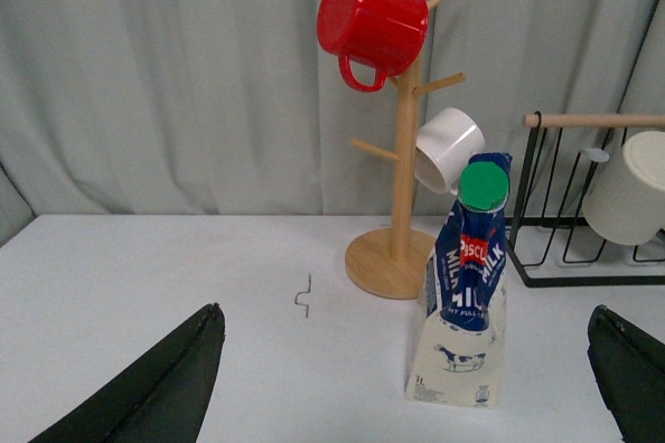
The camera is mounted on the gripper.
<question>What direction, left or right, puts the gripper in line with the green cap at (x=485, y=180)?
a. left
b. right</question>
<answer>b. right</answer>
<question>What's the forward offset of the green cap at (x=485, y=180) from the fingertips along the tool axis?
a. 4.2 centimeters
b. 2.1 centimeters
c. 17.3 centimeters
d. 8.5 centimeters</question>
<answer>c. 17.3 centimeters</answer>
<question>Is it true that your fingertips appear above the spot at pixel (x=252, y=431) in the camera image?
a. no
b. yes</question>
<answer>b. yes</answer>
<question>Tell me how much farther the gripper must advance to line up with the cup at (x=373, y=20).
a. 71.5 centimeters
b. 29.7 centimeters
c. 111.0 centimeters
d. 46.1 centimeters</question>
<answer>b. 29.7 centimeters</answer>
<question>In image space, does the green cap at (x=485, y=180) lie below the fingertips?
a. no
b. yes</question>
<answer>a. no</answer>
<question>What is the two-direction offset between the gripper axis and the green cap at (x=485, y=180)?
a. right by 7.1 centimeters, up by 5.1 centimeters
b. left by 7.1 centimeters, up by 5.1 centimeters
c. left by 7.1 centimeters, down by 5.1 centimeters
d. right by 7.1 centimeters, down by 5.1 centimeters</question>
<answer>d. right by 7.1 centimeters, down by 5.1 centimeters</answer>
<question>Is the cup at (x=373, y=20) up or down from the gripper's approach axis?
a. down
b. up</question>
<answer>b. up</answer>
